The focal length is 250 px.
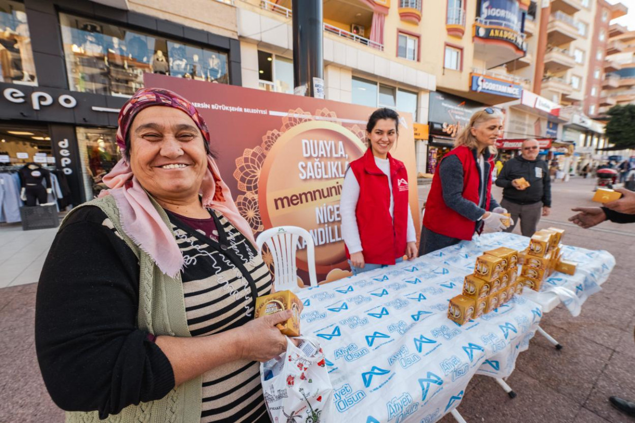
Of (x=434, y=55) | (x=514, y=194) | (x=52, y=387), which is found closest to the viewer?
(x=52, y=387)

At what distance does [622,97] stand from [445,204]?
49623 mm

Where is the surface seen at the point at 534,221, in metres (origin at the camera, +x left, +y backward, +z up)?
(-3.41, -3.88, -0.16)

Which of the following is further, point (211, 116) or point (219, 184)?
point (211, 116)

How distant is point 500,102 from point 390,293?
780 inches

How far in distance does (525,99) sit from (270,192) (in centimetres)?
2213

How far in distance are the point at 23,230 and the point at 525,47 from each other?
2614 cm

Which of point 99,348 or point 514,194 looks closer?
point 99,348

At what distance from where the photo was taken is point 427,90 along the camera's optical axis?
12.6m

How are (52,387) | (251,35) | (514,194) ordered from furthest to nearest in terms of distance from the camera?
(251,35), (514,194), (52,387)

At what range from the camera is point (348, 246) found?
81.2 inches

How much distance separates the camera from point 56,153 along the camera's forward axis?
6.44 metres

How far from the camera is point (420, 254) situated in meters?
2.81

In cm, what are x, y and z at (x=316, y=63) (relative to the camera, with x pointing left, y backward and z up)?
(2, -375, 226)

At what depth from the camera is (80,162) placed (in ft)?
22.3

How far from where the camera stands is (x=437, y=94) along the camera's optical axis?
13227mm

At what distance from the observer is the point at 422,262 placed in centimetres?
202

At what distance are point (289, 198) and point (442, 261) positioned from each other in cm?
194

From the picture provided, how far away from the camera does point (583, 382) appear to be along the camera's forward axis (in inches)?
72.4

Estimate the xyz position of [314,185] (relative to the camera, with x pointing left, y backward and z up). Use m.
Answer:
(0.05, -3.41, 0.35)

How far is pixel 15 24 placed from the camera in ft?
19.7

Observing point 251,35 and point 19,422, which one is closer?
point 19,422

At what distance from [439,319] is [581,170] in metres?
37.6
